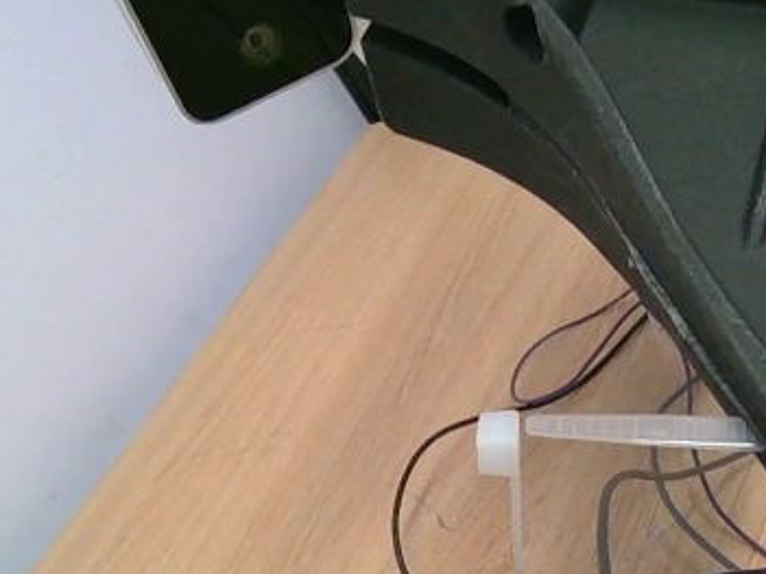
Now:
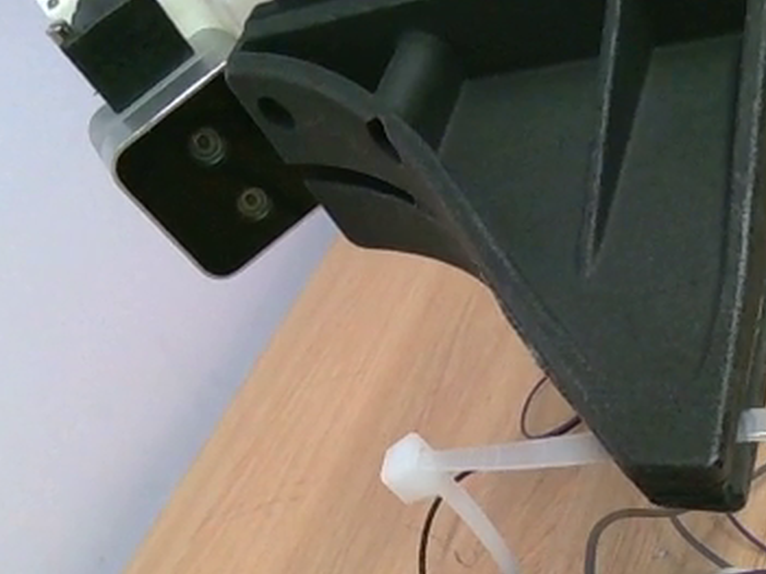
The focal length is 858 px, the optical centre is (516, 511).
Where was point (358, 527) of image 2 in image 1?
[336, 482]
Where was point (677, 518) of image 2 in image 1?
[669, 497]
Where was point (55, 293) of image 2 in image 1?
[24, 212]
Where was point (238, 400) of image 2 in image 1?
[211, 343]
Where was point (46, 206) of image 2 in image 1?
[21, 118]
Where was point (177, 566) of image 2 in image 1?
[137, 509]
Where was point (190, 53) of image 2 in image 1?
out of view
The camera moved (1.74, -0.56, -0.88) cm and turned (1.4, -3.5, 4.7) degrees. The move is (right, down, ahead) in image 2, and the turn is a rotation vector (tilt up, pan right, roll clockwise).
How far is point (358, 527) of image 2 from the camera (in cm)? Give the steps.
Same point in image 1: (336, 482)
Lens distortion: small
Corrected for the turn = (336, 482) rotated by (-1.4, 3.5, -4.7) degrees = (389, 516)
Disparity in x = 389 - 358 = 31 px
Pixels from centre = 389 - 516 = -127 px
Depth = (focal length × move right - pixels from centre × move ahead) / disparity = (858 × 1.74 - (-127) × (-0.88)) / 31 = (1492.92 - 111.76) / 31 = 1381.16 / 31 = 44.6 cm
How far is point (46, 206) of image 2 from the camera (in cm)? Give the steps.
Same point in image 1: (21, 118)
Lens distortion: too large to triangulate
Depth ≈ 60.4 cm
